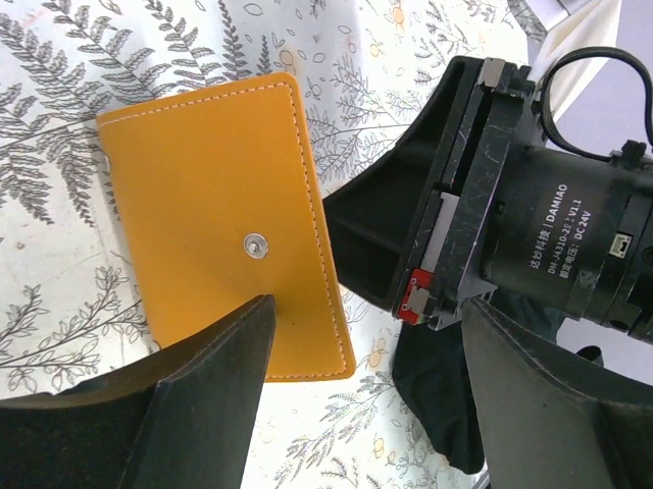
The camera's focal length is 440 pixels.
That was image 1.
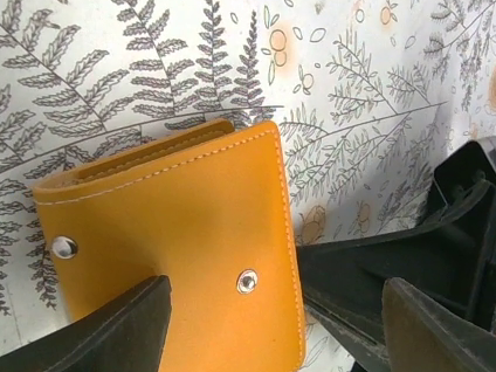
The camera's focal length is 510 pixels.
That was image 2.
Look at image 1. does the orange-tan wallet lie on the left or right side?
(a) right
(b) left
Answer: (b) left
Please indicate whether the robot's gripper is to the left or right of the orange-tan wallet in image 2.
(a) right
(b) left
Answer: (a) right
